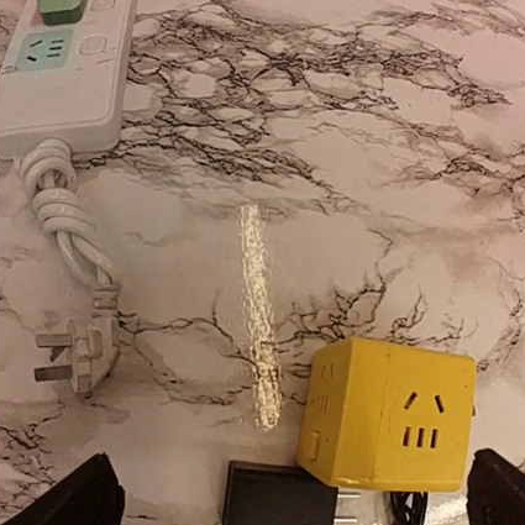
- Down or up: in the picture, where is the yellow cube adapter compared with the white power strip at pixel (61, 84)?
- down
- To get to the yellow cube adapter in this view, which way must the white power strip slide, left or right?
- right
